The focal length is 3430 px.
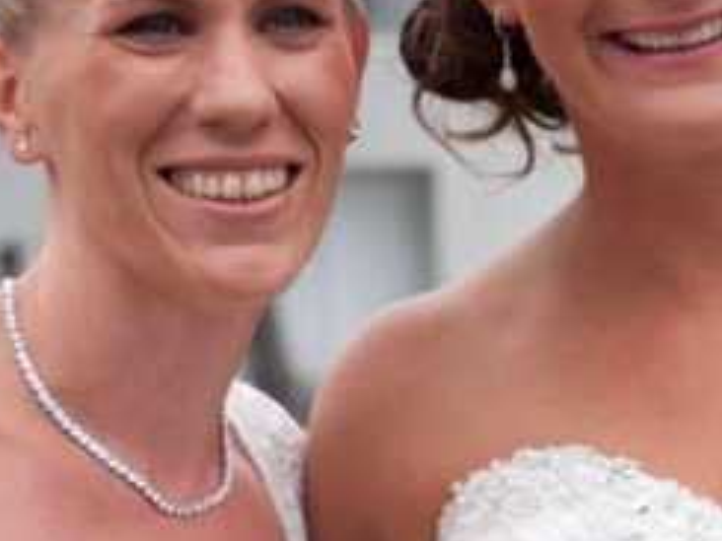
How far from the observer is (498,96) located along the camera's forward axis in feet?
12.8

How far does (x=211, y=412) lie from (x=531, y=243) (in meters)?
0.45

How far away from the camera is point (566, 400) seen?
3.74 m

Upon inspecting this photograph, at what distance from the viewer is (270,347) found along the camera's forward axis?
2177 centimetres

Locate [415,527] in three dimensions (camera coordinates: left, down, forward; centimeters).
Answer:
(-6, 28, 378)

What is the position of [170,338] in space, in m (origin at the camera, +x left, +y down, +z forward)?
(0.20, 0.07, 3.58)

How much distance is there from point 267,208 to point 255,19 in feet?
0.62

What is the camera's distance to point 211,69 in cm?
338

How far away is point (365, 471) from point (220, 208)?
53 cm

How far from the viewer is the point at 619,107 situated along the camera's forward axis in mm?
3481

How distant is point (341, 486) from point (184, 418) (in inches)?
10.2

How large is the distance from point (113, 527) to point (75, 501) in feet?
0.17

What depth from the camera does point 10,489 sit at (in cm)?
353

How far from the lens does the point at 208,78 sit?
3375 mm

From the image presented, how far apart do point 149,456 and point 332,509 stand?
0.93ft

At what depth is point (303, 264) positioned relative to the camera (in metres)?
3.47

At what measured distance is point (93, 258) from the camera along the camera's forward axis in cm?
354

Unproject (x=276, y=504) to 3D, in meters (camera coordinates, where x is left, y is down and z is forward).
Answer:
(0.09, 0.26, 3.85)
